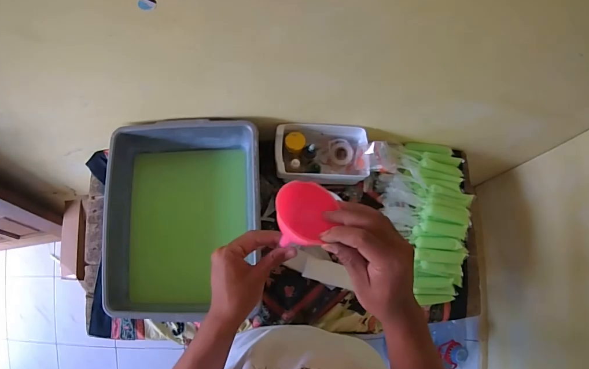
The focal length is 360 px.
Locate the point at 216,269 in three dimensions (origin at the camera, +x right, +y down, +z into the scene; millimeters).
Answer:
(-96, 103, 423)

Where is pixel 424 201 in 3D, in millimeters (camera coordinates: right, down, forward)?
(295, 31, 773)

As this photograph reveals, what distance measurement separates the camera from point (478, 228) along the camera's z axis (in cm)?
133.2

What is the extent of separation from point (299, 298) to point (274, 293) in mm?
56

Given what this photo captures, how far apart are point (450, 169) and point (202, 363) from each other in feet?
2.436

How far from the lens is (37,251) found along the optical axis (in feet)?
4.337

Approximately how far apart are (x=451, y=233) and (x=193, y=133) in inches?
23.97

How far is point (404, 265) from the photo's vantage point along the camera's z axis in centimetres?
36.3

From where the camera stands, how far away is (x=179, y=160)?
2.754 ft

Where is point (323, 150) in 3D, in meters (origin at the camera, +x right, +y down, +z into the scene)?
(0.069, -0.081, 0.841)

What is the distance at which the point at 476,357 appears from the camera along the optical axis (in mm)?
1110

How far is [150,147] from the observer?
759mm

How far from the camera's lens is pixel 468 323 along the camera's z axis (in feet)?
3.981

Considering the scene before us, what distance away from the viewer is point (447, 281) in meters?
0.763

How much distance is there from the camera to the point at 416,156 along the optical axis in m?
0.861

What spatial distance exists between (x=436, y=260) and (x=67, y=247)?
3.822 feet
